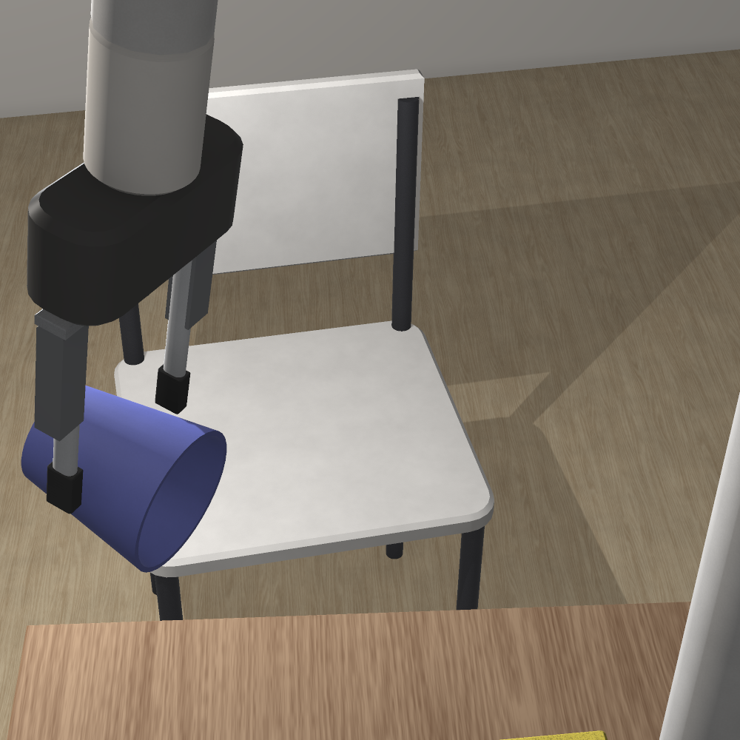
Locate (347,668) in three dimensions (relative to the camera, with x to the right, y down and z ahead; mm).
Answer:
(-16, 211, 997)

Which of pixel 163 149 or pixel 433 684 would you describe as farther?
pixel 433 684

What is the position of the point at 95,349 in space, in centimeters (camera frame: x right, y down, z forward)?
(-53.1, -3.9, 272.0)

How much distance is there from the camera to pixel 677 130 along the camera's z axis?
343.9 cm

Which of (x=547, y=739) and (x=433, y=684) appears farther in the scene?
(x=433, y=684)

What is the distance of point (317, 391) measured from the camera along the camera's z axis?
189.6 centimetres

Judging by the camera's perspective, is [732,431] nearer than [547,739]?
Yes

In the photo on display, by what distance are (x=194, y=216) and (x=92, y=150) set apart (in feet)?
0.20

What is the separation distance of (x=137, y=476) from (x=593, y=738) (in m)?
0.39

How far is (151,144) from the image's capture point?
1.918 ft

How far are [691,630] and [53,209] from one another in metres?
0.32

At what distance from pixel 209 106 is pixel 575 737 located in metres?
1.05

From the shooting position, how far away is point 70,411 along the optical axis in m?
0.65

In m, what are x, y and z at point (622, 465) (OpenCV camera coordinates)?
(0.444, 0.168, 2.473)

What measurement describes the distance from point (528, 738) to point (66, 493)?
0.39 metres

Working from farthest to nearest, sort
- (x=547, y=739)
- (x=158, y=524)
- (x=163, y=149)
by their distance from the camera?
(x=547, y=739)
(x=158, y=524)
(x=163, y=149)

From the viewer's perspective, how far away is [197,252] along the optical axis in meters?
0.66

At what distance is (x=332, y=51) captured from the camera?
139.40 inches

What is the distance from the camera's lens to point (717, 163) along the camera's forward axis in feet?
10.87

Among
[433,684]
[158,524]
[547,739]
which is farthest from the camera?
[433,684]

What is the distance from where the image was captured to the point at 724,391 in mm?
2639

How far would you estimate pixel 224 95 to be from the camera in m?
1.74

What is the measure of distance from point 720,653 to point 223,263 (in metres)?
1.37
